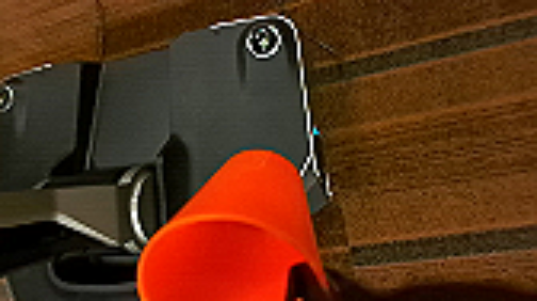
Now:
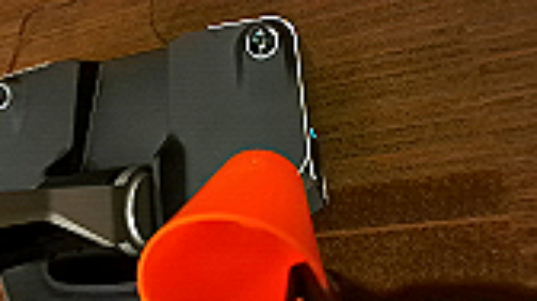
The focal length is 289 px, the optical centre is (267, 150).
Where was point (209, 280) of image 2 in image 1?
moved
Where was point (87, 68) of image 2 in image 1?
on the gripper
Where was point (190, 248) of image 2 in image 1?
on the gripper
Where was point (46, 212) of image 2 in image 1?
on the gripper
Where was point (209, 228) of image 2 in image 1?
on the gripper
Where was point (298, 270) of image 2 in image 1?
on the gripper
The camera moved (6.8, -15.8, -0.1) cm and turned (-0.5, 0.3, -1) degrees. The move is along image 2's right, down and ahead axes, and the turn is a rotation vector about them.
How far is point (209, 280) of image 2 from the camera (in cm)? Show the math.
Same point in image 1: it moved, so can't triangulate
Depth ≈ 15.2 cm
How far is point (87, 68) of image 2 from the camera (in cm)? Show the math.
Same point in image 1: it moves with the camera, so can't triangulate
Depth ≈ 57.4 cm
